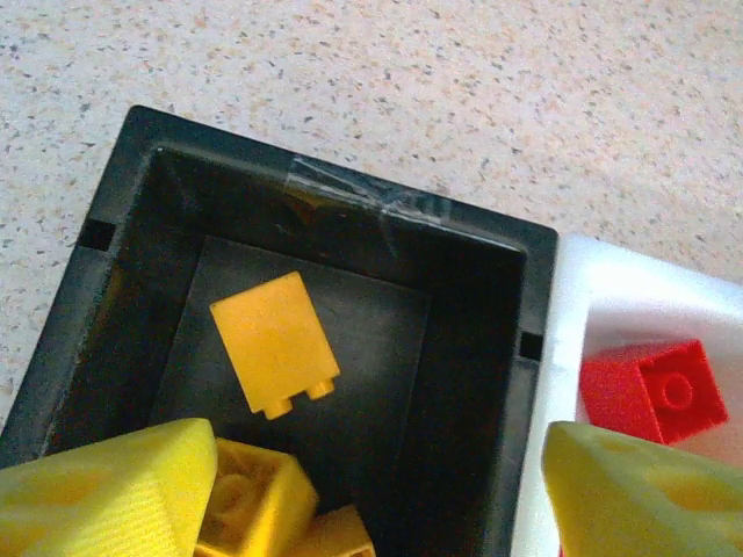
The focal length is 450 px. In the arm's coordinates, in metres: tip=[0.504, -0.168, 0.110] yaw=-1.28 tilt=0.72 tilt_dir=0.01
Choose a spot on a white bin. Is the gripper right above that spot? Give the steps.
White bin: at (581, 291)
Going straight down, the gripper lands at: (325, 411)
Gap right in the image ≈ 0.061 m
Gap up in the image ≈ 0.037 m
Image right, in the arm's axes = (cos(yaw), sin(yaw)) = (cos(-1.28), sin(-1.28)) = (0.287, -0.958)
Image up, in the arm's axes = (-sin(yaw), cos(yaw)) = (0.958, 0.287)
Move = gap right × image right + gap up × image up = 0.061 × (0.287, -0.958) + 0.037 × (0.958, 0.287) = (0.053, -0.048) m
Goal = tip + move = (0.504, -0.168) + (0.053, -0.048) = (0.557, -0.216) m
Length of the move = √(0.053² + (-0.048)²) = 0.072 m
Lined up (within 0.02 m)? 0.072 ≥ 0.02, so no
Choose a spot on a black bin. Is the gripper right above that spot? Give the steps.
Black bin: at (529, 303)
Going straight down, the gripper lands at: (325, 411)
Gap right in the image ≈ 0.045 m
Gap up in the image ≈ 0.033 m
Image right, in the arm's axes = (cos(yaw), sin(yaw)) = (cos(-1.28), sin(-1.28)) = (0.287, -0.958)
Image up, in the arm's axes = (-sin(yaw), cos(yaw)) = (0.958, 0.287)
Move = gap right × image right + gap up × image up = 0.045 × (0.287, -0.958) + 0.033 × (0.958, 0.287) = (0.045, -0.034) m
Goal = tip + move = (0.504, -0.168) + (0.045, -0.034) = (0.549, -0.202) m
Length of the move = √(0.045² + (-0.034)²) = 0.056 m
Lined up (within 0.02 m)? 0.056 ≥ 0.02, so no
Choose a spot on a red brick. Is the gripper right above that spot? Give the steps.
Red brick: at (656, 388)
Going straight down, the gripper lands at: (325, 411)
Gap right in the image ≈ 0.116 m
Gap up in the image ≈ 0.009 m
Image right, in the arm's axes = (cos(yaw), sin(yaw)) = (cos(-1.28), sin(-1.28)) = (0.287, -0.958)
Image up, in the arm's axes = (-sin(yaw), cos(yaw)) = (0.958, 0.287)
Move = gap right × image right + gap up × image up = 0.116 × (0.287, -0.958) + 0.009 × (0.958, 0.287) = (0.042, -0.109) m
Goal = tip + move = (0.504, -0.168) + (0.042, -0.109) = (0.546, -0.277) m
Length of the move = √(0.042² + (-0.109)²) = 0.117 m
Lined up (within 0.02 m)? 0.117 ≥ 0.02, so no
